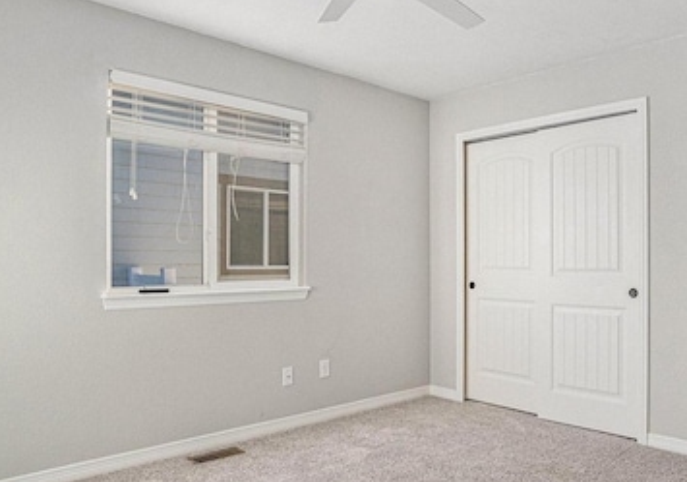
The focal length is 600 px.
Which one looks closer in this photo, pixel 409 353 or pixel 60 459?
pixel 60 459

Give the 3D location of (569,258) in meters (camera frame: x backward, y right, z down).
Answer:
(-3.82, 1.53, 0.12)

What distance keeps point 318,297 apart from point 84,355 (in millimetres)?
1473

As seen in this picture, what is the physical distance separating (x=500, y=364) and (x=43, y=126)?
3147 mm

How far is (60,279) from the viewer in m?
3.19

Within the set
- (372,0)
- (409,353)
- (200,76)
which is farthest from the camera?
(409,353)

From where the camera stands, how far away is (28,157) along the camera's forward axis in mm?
3139

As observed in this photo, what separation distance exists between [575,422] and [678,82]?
7.25ft

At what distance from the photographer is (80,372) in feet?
10.5

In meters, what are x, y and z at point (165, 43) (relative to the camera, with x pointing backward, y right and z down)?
(-3.59, -0.94, -1.07)

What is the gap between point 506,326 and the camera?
167 inches

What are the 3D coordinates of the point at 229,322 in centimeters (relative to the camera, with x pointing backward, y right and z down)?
(-374, -67, 51)

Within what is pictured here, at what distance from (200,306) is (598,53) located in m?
2.88

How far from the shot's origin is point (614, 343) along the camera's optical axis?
3522 mm

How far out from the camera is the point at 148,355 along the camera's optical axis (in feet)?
11.3

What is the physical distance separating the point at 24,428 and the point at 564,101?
11.7ft

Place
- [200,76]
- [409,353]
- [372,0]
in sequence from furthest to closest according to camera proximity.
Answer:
[409,353]
[200,76]
[372,0]

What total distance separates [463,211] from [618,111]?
141 centimetres

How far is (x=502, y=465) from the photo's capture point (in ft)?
9.95

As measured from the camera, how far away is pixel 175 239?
3.66 meters

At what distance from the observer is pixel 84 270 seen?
10.7 ft

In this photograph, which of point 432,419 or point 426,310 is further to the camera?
point 426,310

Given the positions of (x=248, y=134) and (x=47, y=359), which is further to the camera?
(x=248, y=134)
